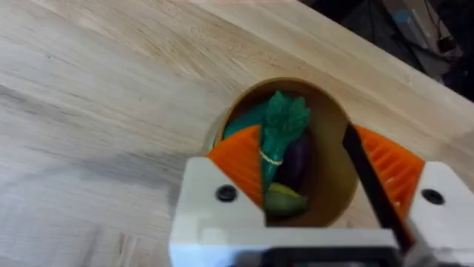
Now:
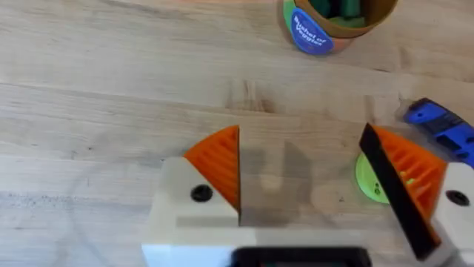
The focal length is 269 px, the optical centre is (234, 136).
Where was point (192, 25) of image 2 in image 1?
[65, 136]
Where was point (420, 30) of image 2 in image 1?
[364, 216]
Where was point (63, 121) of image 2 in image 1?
out of view
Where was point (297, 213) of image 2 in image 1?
out of view
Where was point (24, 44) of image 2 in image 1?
out of view
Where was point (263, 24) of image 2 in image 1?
[174, 162]
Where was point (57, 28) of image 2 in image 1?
out of view
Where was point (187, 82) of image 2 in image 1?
[16, 226]
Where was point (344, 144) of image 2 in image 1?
out of view
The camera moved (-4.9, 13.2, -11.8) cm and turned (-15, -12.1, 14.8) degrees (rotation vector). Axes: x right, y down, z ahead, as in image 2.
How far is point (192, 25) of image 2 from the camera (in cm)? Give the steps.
Same point in image 1: (65, 136)
Lens distortion: small
Corrected for the turn = (65, 136) rotated by (15, 12.1, -14.8) degrees = (130, 101)
Disparity in y = 101 - 25 = 76 px
Pixels from centre = 101 - 136 = -35 px
Depth = (focal length * move down - pixels from centre * move ahead) / disparity = (269 * 13.2 - (-35) * (-11.8)) / 76 = (3550.8 - 413) / 76 = 3137.8 / 76 = 41.3 cm
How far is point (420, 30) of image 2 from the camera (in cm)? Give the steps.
Same point in image 1: (364, 216)
Lens distortion: small
Corrected for the turn = (364, 216) rotated by (15, 12.1, -14.8) degrees = (447, 103)
Disparity in y = 103 - 30 = 73 px
Pixels from centre = 103 - 136 = -33 px
Depth = (focal length * move down - pixels from centre * move ahead) / disparity = (269 * 13.2 - (-33) * (-11.8)) / 73 = (3550.8 - 389.4) / 73 = 3161.4 / 73 = 43.3 cm
